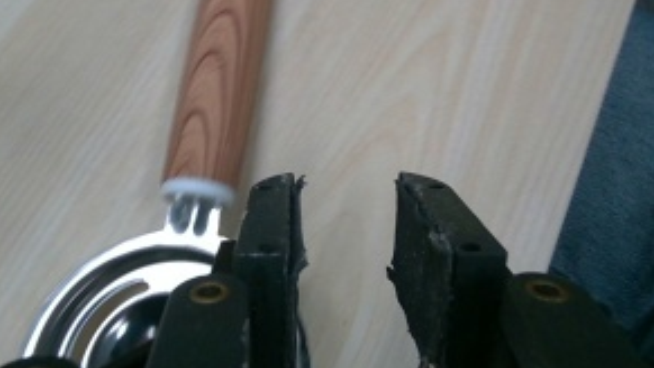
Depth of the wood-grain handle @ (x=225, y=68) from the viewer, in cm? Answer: Roughly 16.0 cm.
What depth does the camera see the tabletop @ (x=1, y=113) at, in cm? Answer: Roughly 15.1 cm.
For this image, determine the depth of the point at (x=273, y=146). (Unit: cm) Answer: Roughly 16.5 cm.
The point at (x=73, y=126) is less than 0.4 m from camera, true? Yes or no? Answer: Yes.
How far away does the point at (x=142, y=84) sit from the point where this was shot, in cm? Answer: Roughly 16.4 cm.
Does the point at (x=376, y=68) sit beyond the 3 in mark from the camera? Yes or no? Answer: Yes.
